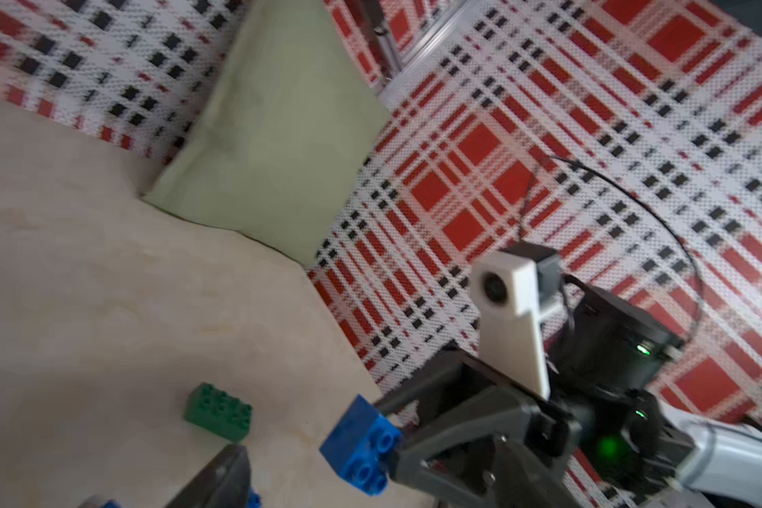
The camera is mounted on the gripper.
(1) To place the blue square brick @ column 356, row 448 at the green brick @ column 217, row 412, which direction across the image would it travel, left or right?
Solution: left
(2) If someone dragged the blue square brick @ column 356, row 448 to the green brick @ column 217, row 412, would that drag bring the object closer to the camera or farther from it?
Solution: farther
